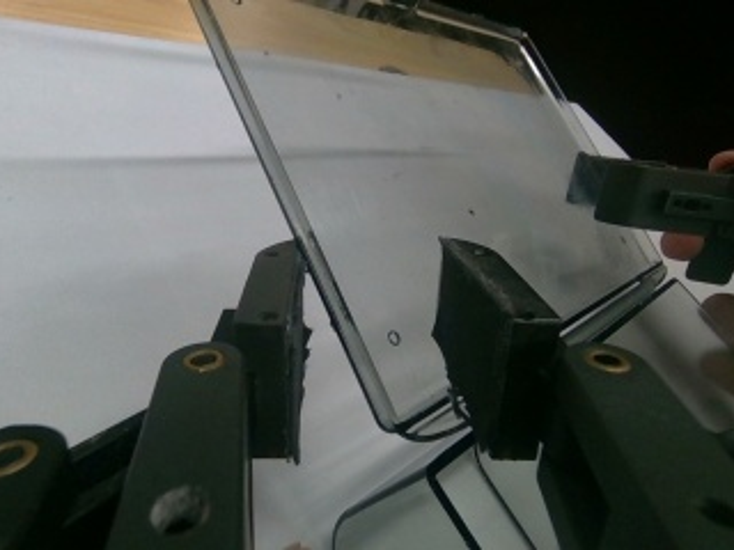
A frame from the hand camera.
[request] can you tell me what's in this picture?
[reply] a dark gripper is open around the edge of a clear, flat panel with a rim, over a white surface, while a hand holds a dark tool at the right.
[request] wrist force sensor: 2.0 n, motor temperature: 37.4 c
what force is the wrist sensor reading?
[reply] 2.0 n
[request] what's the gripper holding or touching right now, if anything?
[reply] looks like the edge of a clear panel is between its open jaws, but it isn't clearly gripped
[request] What is the distance between the point near (409, 147) and point (402, 273), measured point to point? Tell me briefly.
[reply] It comes to 5.2 centimeters.
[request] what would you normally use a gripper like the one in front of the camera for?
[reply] grabbing and holding things
